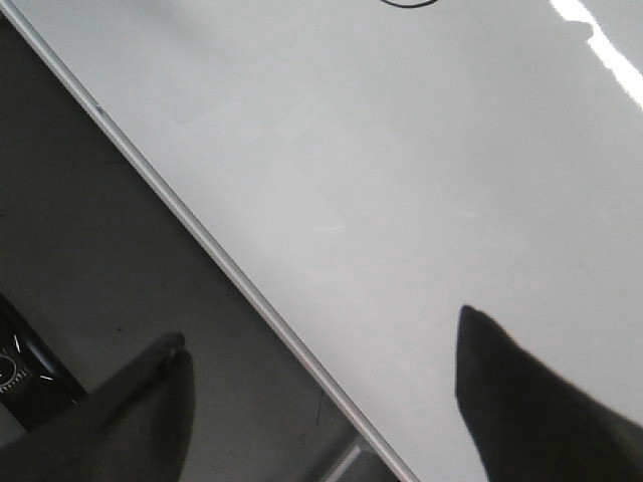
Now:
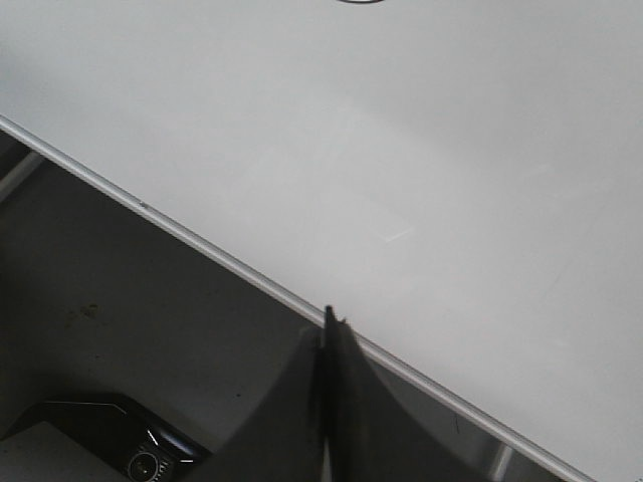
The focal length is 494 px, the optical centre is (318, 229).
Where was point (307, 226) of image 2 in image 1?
[259, 188]
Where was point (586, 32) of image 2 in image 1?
[563, 105]
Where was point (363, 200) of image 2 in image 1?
[320, 181]
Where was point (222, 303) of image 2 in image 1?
[133, 236]
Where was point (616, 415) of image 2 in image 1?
[467, 438]
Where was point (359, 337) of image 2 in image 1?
[269, 306]
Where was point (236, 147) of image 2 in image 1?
[217, 87]
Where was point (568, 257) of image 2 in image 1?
[477, 292]
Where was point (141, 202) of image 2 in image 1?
[98, 105]
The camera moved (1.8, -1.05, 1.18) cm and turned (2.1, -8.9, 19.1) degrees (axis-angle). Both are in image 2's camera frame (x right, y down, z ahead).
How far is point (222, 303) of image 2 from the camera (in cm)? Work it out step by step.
In image 1: (133, 236)
Lens distortion: small
With the camera's turn undone = (133, 236) rotated by (-2.1, 8.9, -19.1) degrees = (229, 299)
Disparity in x = 229 - 222 = 7 px, too small to triangulate
Depth ~ 116.1 cm
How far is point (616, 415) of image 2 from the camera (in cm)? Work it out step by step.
In image 1: (467, 438)
Lens distortion: small
With the camera's turn undone = (467, 438) rotated by (-2.1, 8.9, -19.1) degrees = (628, 396)
Disparity in y = 396 - 415 = -19 px
Pixels from centre = 396 - 229 = 167 px
Depth = (focal length * move down - pixels from centre * move ahead) / disparity = (494 * (-1.05) - 167 * 1.18) / (-19) = (-518.7 - 197.06) / (-19) = -715.76 / (-19) = 37.7 cm
